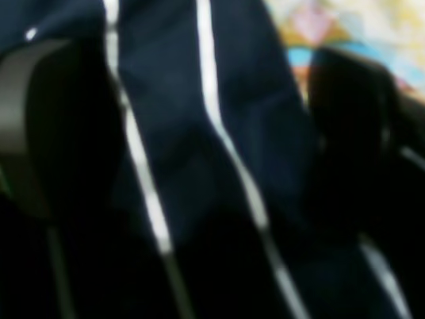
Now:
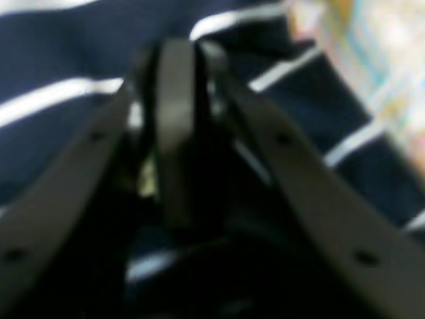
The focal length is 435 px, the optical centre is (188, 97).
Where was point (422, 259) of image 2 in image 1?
on the gripper
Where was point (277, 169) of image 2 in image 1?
on the gripper
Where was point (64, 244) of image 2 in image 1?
on the gripper
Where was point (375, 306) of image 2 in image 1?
on the gripper
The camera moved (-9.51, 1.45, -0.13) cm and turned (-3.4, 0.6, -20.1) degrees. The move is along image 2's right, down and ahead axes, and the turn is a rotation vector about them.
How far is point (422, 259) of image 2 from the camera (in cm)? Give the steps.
Same point in image 1: it moves with the camera, so can't triangulate
Depth by eye: about 5.7 cm
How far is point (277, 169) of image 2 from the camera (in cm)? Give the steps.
Same point in image 1: it moves with the camera, so can't triangulate
Depth by eye: about 7.5 cm
